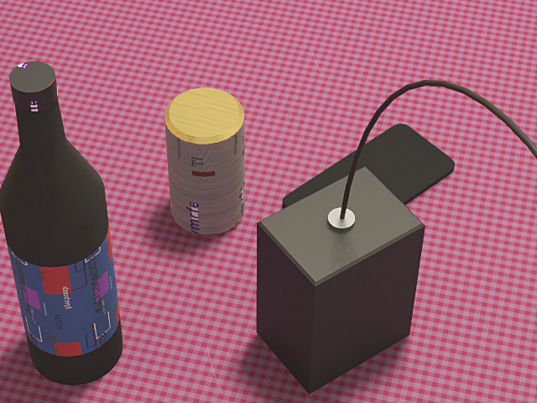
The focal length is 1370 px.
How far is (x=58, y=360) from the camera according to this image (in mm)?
1068

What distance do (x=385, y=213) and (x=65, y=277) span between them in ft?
0.797

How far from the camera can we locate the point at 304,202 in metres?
1.034

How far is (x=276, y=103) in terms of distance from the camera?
4.294ft

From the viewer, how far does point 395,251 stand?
1020 mm

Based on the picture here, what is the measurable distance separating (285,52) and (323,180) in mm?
183

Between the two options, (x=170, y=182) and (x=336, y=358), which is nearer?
(x=336, y=358)

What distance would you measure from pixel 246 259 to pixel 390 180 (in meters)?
0.155

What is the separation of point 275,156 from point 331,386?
258mm

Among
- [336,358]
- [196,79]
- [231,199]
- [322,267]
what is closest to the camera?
[322,267]

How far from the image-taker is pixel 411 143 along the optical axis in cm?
126.4

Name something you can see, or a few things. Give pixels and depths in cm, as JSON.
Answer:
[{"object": "can", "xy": [205, 160], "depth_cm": 112.3}]

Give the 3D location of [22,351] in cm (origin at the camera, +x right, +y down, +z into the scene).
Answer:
(-20.1, 12.2, 111.4)

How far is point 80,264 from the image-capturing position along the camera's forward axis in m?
0.987

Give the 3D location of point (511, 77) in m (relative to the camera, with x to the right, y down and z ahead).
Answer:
(0.238, -0.121, 1.336)

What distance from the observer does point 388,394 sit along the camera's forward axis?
3.574 ft

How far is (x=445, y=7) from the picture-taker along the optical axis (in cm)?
140.5

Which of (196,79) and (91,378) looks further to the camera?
(196,79)
